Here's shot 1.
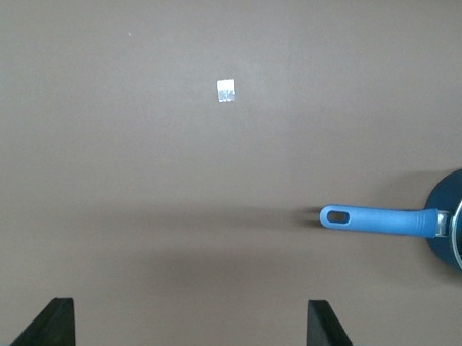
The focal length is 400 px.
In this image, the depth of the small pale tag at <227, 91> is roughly 56.3 centimeters.
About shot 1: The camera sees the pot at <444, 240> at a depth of 53.4 centimeters.
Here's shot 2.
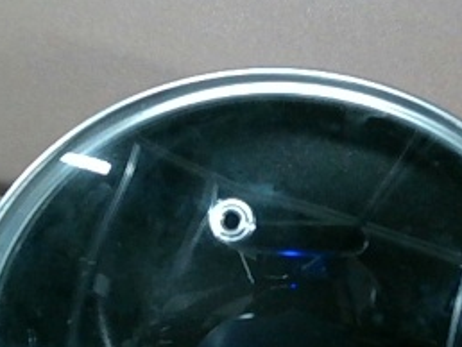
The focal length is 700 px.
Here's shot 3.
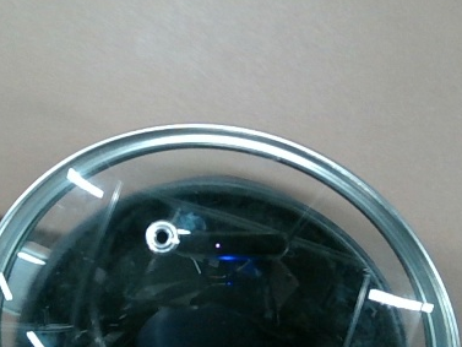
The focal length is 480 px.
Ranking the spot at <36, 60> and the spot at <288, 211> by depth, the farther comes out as the spot at <36, 60>.
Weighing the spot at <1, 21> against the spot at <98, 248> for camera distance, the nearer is the spot at <98, 248>.
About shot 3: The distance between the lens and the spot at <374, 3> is 25.8 centimeters.
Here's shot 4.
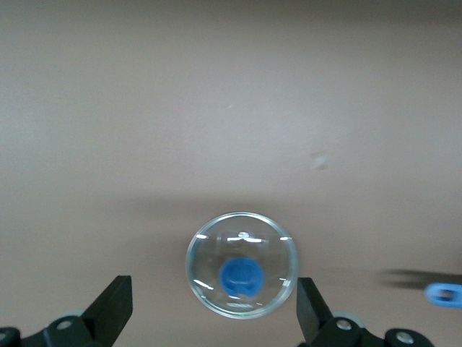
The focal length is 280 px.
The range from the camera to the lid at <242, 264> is 41.6 centimeters.
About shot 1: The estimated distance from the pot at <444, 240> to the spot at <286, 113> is 26.9 centimeters.
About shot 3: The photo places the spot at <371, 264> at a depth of 18.9 centimeters.
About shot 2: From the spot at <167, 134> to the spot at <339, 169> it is 4.2 centimeters.
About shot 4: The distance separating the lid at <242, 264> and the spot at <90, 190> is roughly 26.5 centimeters.
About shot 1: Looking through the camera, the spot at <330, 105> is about 57.0 centimeters away.
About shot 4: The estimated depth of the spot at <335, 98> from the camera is 42.5 centimeters.
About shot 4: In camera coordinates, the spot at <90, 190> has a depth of 44.2 centimeters.
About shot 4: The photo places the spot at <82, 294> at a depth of 45.7 centimeters.
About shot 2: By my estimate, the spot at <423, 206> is 16.7 centimeters from the camera.
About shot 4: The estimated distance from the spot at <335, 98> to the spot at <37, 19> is 46.7 centimeters.
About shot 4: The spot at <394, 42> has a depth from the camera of 41.7 centimeters.
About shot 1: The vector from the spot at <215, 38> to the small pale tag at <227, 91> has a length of 7.7 centimeters.
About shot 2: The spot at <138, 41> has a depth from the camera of 25.1 centimeters.
